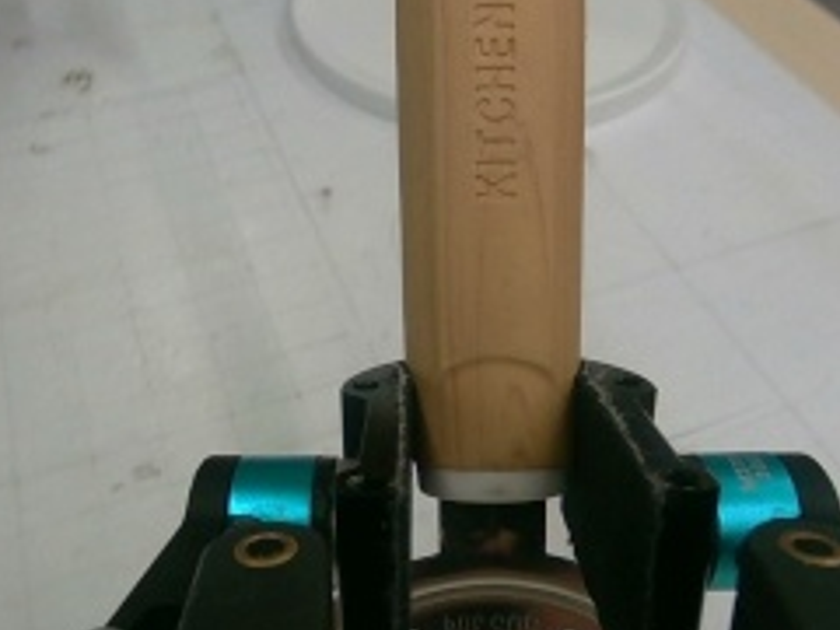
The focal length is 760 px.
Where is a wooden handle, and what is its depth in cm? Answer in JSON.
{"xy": [488, 29], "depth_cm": 9.4}
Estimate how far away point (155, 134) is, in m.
0.352
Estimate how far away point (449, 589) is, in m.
0.096
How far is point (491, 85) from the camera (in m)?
0.094
